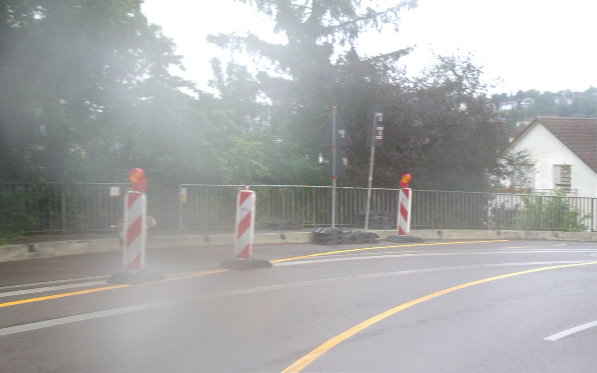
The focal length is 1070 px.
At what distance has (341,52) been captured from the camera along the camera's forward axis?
35223 millimetres

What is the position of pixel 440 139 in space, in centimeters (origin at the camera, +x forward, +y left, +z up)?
(2828, -382, 114)

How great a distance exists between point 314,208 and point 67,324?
18.6 metres

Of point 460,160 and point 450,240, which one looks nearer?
point 450,240

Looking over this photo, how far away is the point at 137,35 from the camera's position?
19988 millimetres

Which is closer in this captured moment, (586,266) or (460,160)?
(586,266)

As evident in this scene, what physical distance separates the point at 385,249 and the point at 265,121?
15695mm

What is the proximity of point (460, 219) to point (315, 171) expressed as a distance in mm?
4132

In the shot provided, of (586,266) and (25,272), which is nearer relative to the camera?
(25,272)

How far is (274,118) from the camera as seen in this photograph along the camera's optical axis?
31.2 metres

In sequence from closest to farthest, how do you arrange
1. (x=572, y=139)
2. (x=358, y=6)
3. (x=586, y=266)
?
(x=586, y=266), (x=358, y=6), (x=572, y=139)

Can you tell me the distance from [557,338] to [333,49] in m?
26.3

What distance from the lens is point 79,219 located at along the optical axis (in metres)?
20.4

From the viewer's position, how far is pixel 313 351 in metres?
9.29

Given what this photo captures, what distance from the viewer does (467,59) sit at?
2807 centimetres

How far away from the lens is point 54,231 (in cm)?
2011

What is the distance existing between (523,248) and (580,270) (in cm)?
485

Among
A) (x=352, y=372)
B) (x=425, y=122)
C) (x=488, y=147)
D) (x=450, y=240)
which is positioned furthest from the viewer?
(x=488, y=147)

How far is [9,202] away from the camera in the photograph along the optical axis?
19.4m

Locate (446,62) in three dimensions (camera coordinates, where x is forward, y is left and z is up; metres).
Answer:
(28.42, -4.01, 3.17)

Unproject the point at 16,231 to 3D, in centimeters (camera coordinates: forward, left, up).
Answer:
(1918, 503, -87)

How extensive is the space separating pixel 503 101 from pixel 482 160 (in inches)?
69.4

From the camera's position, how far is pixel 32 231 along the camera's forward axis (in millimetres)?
19479
